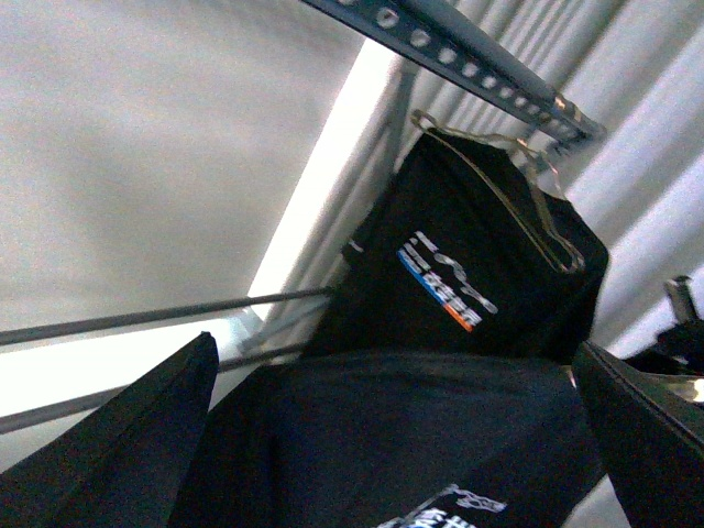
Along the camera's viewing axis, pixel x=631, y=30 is 88.8cm out.
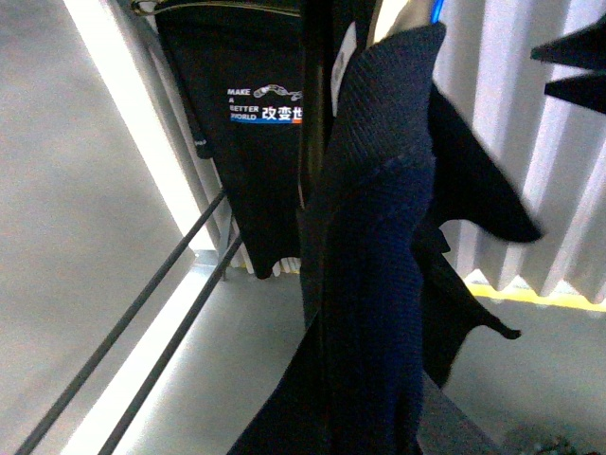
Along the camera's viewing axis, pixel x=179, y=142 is 141.1cm out.
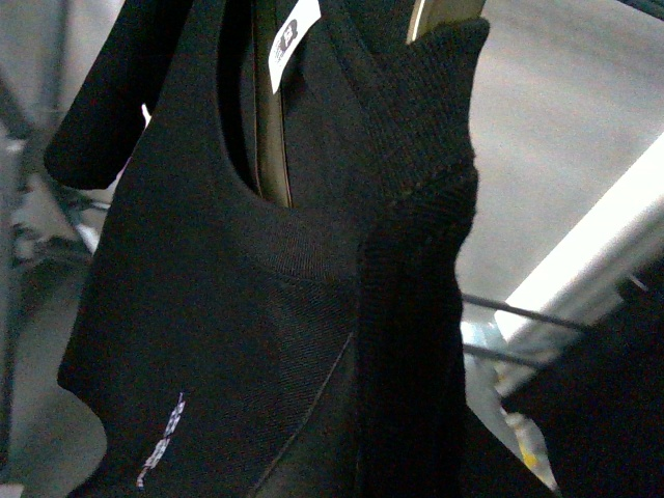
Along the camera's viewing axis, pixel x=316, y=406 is 6.9cm out.
